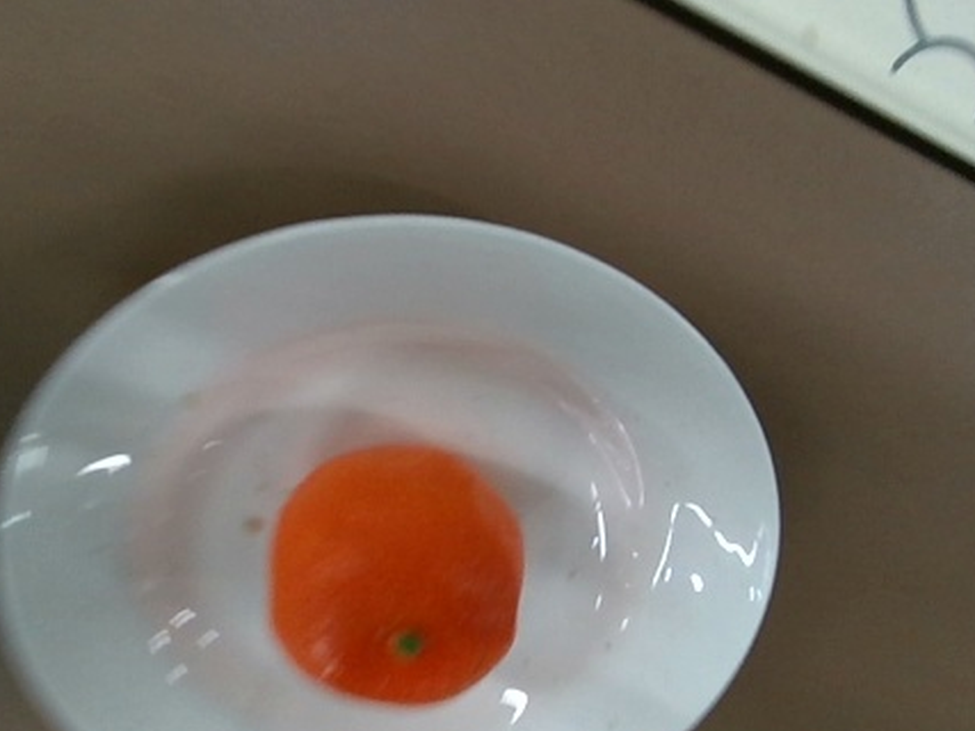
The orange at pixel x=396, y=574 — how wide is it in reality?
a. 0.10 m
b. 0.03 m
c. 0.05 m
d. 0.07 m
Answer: d
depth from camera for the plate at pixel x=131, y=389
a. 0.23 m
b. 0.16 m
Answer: a
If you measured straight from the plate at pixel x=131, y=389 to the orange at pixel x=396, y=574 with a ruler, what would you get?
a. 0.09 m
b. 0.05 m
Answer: a
